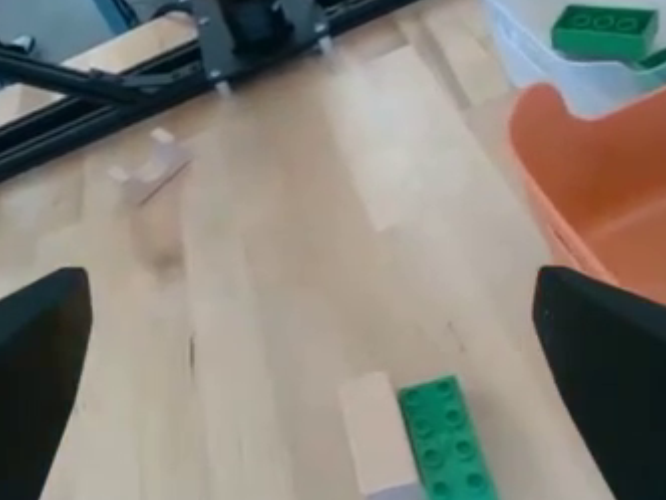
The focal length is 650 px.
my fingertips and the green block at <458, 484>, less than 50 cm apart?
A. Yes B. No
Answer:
A
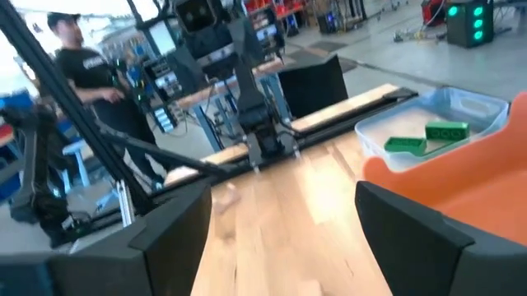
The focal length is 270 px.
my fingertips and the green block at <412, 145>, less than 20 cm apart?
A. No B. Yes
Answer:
A
